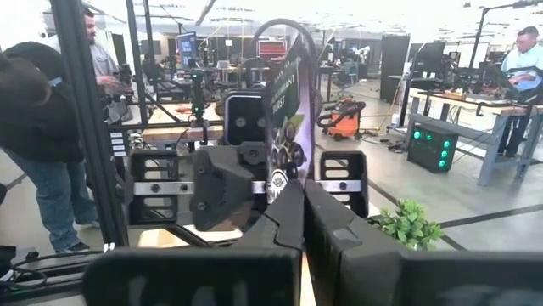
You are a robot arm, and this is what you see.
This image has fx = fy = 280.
Estimate the camera's range to pixel 519,64. Measure in m. Roughly is fine. 3.0
Farther one, pixel 349,148 or pixel 81,123? pixel 349,148
Pixel 97,166 to pixel 349,148, how far, in m? Roughly is fine. 4.0
